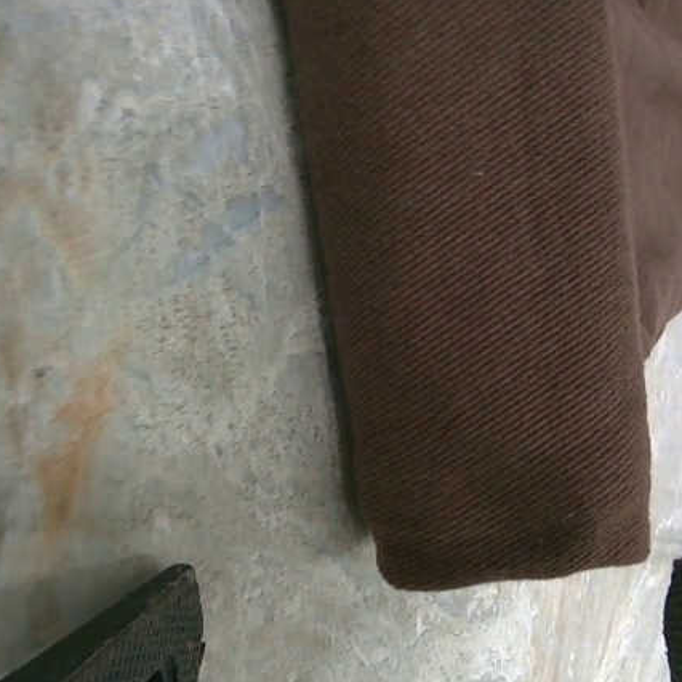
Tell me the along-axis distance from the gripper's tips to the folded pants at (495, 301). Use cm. ~4.1 cm.
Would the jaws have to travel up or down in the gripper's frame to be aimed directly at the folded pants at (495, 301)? Up.
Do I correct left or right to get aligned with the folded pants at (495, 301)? Right.
